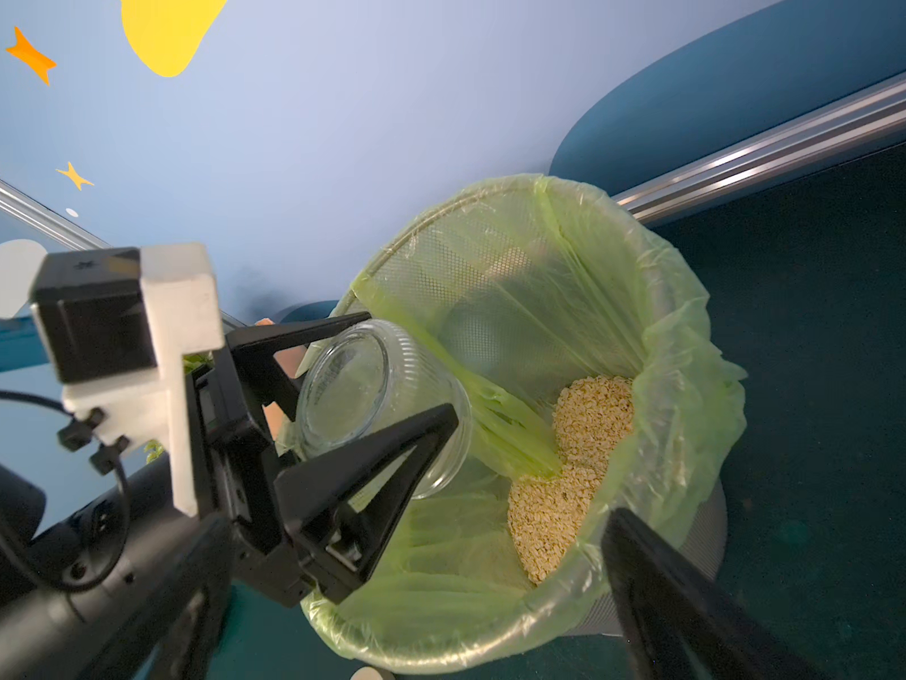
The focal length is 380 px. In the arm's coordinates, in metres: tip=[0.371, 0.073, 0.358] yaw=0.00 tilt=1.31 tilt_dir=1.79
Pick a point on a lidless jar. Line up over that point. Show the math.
Lidless jar: at (383, 407)
Spot straight below the gripper: (534, 587)
Offset right in the image ≈ -0.048 m
Offset up in the image ≈ 0.071 m
Image right, in the arm's axes = (cos(yaw), sin(yaw)) = (cos(0.00), sin(0.00)) = (1.000, 0.000)
Image up, in the arm's axes = (-sin(yaw), cos(yaw)) = (0.000, 1.000)
Move = offset right × image right + offset up × image up = -0.048 × (1.000, 0.000) + 0.071 × (0.000, 1.000) = (-0.048, 0.071) m
Target = tip + move = (0.371, 0.073) + (-0.048, 0.071) = (0.323, 0.144) m
Distance to move = √((-0.048)² + 0.071²) = 0.086 m
Lined up before moving (within 0.02 m)? 0.086 ≥ 0.02, so no
